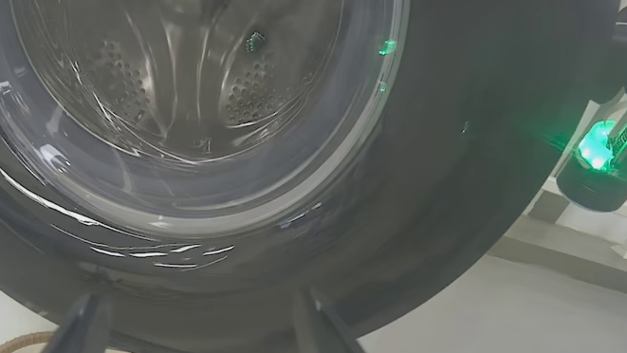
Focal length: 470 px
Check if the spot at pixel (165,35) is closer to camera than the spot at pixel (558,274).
Yes
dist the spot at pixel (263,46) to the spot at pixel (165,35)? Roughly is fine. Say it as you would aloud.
Eight centimetres
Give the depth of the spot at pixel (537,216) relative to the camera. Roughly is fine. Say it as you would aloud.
One hundred seventy-nine centimetres
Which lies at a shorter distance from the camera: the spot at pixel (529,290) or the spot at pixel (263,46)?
The spot at pixel (263,46)
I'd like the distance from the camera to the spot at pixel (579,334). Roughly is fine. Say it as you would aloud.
One hundred twenty-seven centimetres
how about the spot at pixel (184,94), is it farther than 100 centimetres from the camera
No
